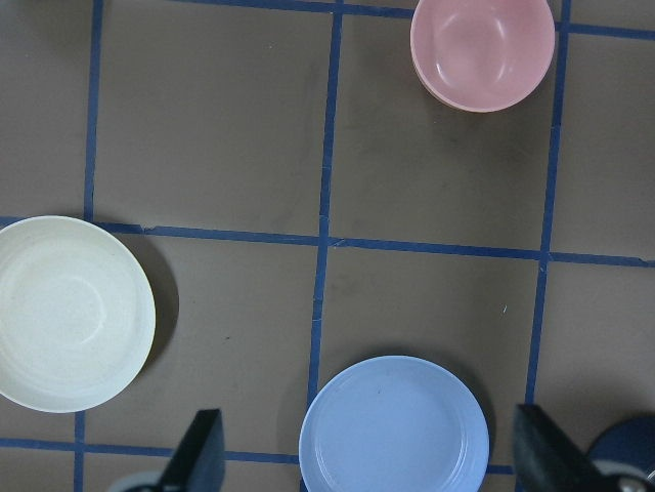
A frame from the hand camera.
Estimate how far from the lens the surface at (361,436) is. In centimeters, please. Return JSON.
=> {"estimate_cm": 52}
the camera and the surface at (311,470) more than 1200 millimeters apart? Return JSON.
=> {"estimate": false}
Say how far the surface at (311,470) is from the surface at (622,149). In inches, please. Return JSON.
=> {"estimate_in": 19}
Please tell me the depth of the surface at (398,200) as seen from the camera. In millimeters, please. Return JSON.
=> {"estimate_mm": 507}
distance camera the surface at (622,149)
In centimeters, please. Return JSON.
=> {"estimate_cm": 51}
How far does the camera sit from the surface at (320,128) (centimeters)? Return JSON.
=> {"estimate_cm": 50}
